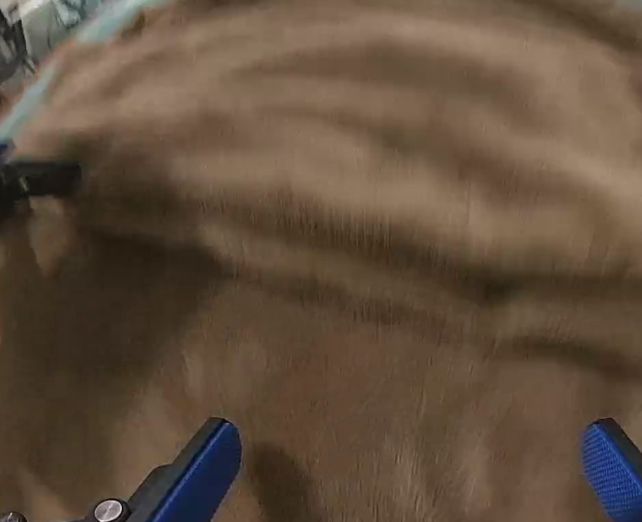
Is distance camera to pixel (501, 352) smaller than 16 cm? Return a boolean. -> true
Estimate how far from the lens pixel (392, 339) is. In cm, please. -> Its depth is about 13 cm.
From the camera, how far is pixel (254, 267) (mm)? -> It's roughly 161 mm from the lens.
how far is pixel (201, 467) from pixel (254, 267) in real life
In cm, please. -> Straight line: 8 cm.
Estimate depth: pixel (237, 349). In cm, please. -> Approximately 15 cm.
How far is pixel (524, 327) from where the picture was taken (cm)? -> Its depth is about 12 cm.
